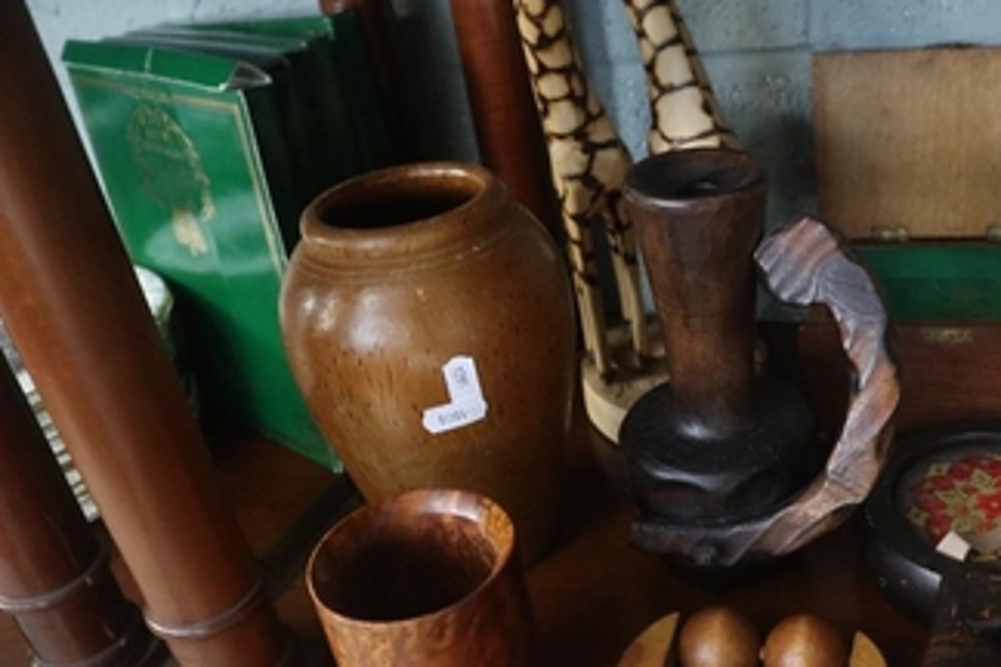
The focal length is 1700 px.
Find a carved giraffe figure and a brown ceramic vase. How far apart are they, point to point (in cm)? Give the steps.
Carved giraffe figure: at (610, 159), depth ≈ 91.1 cm
Brown ceramic vase: at (437, 341), depth ≈ 75.8 cm
Difference across the image ≈ 12.5 cm
Depth difference = 91.1 - 75.8 = 15.3 cm
Straight-line distance = √(difference across the image² + depth difference²) = √(12.5² + 15.3²) = 19.8 cm
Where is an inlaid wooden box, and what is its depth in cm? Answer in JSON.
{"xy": [962, 226], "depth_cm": 97.4}
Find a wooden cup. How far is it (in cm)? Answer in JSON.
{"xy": [437, 646], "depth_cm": 68.3}
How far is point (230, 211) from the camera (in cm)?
88.4
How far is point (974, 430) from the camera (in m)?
0.859
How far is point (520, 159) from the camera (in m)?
0.965
